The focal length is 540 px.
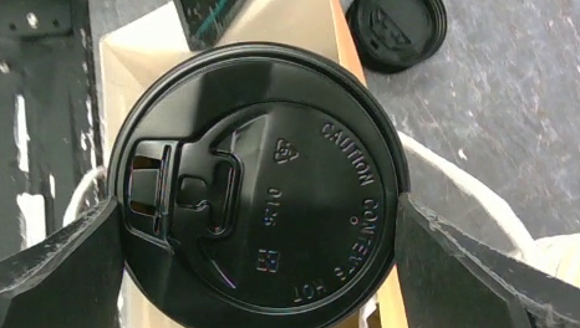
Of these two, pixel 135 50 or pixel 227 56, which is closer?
pixel 227 56

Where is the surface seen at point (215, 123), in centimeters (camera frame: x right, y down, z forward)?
(-2.1, -1.1, 14.7)

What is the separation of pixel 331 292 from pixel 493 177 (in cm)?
44.7

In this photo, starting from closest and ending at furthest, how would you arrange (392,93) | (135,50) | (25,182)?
1. (135,50)
2. (25,182)
3. (392,93)

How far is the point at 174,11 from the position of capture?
250mm

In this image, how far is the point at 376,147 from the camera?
0.486 feet

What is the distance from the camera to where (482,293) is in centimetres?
9.0

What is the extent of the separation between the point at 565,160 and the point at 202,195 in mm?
525

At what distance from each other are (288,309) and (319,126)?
0.05 m

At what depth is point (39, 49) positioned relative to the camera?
0.50m

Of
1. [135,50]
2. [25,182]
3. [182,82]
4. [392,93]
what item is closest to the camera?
[182,82]

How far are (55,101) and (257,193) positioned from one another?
412mm

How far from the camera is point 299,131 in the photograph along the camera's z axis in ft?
0.49

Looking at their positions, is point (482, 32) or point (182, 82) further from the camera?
point (482, 32)

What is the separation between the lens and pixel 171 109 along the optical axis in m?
0.14

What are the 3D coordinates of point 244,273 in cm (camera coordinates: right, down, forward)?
(-1.3, 3.1, 15.0)

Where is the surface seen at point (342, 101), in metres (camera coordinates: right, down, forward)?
(0.014, -0.017, 0.148)

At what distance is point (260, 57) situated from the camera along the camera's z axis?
0.15 metres

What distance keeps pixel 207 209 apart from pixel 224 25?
0.13 m

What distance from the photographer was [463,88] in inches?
22.51

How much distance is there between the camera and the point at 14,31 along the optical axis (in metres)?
0.50

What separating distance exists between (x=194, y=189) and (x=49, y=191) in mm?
381

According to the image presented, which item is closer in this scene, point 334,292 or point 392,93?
point 334,292
